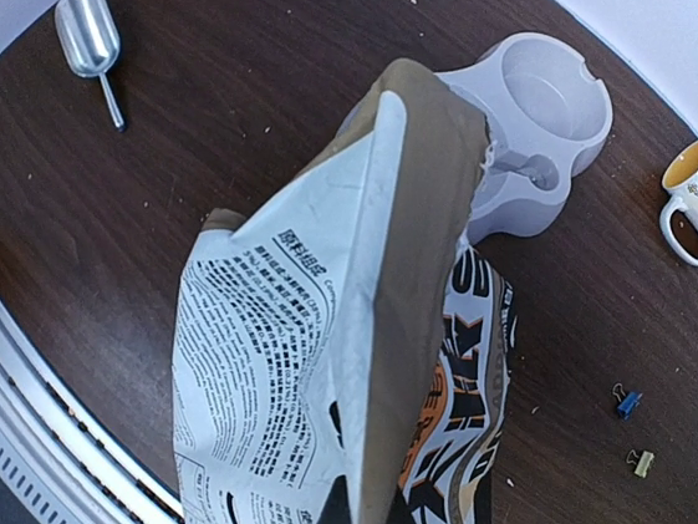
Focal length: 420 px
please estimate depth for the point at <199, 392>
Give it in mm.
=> Approx. 177 mm.
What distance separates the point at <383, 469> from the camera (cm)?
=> Approx. 7.3 cm.
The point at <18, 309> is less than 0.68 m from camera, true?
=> Yep.
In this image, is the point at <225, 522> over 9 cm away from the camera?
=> Yep.
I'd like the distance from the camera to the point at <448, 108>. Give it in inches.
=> Approx. 4.1 in.
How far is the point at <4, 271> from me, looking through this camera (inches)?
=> Approx. 12.1 in.
